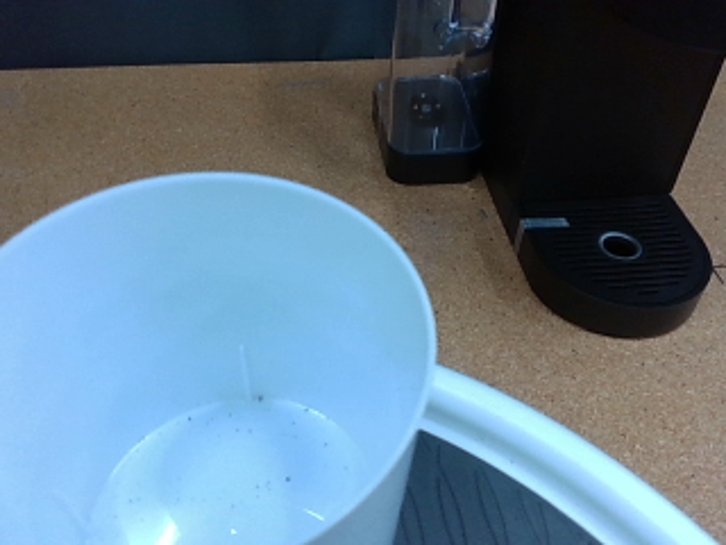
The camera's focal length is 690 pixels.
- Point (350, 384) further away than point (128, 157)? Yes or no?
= No
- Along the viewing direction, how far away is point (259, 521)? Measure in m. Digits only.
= 0.149
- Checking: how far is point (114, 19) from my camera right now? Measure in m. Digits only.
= 0.656
